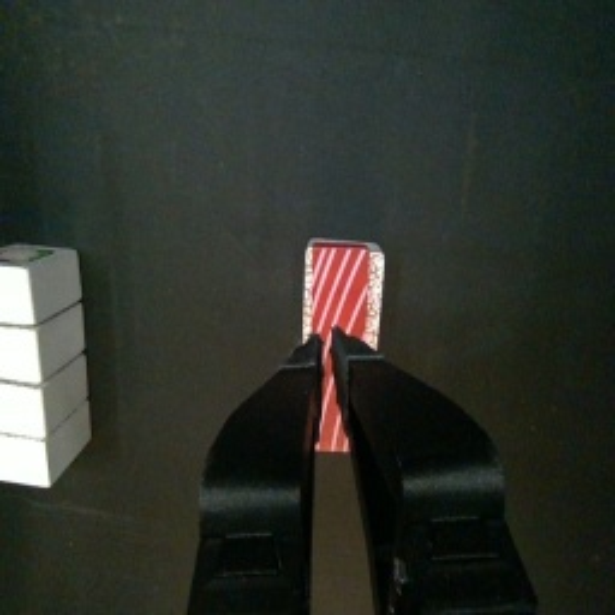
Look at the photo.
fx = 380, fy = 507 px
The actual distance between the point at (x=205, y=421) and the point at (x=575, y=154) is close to 11.3 inches.
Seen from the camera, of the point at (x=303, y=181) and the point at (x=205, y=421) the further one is the point at (x=205, y=421).
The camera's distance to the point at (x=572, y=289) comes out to 9.6 inches.
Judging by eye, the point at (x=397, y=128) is 9.3 inches from the camera.
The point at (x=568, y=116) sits 8.8 inches from the camera.
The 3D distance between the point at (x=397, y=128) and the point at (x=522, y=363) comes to 5.8 inches.
